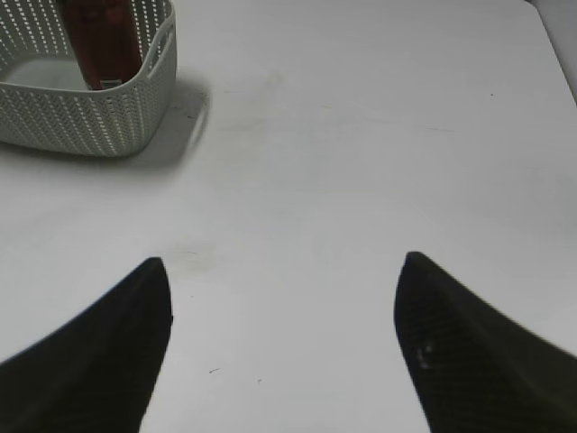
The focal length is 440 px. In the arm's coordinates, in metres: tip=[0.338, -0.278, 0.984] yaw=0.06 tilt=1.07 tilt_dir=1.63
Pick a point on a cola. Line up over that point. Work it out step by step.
Cola: pixel (105, 41)
Going straight down, the gripper lands at: (284, 430)
Error right in the picture ≈ -0.139 m
Error up in the picture ≈ 0.266 m
Picture right, in the arm's axes = (cos(yaw), sin(yaw)) = (cos(0.06), sin(0.06)) = (0.998, 0.060)
Picture up, in the arm's axes = (-sin(yaw), cos(yaw)) = (-0.060, 0.998)
Move = error right × picture right + error up × picture up = -0.139 × (0.998, 0.060) + 0.266 × (-0.060, 0.998) = (-0.155, 0.257) m
Goal = tip + move = (0.338, -0.278) + (-0.155, 0.257) = (0.183, -0.021) m
Distance to move = √((-0.155)² + 0.257²) = 0.300 m
Lined up before moving (within 0.02 m)? 0.300 ≥ 0.02, so no
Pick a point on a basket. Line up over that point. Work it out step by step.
Basket: pixel (99, 122)
Going straight down, the gripper lands at: (284, 430)
Error right in the picture ≈ -0.144 m
Error up in the picture ≈ 0.212 m
Picture right, in the arm's axes = (cos(yaw), sin(yaw)) = (cos(0.06), sin(0.06)) = (0.998, 0.060)
Picture up, in the arm's axes = (-sin(yaw), cos(yaw)) = (-0.060, 0.998)
Move = error right × picture right + error up × picture up = -0.144 × (0.998, 0.060) + 0.212 × (-0.060, 0.998) = (-0.156, 0.203) m
Goal = tip + move = (0.338, -0.278) + (-0.156, 0.203) = (0.182, -0.075) m
Distance to move = √((-0.156)² + 0.203²) = 0.256 m
Lined up before moving (within 0.02 m)? 0.256 ≥ 0.02, so no
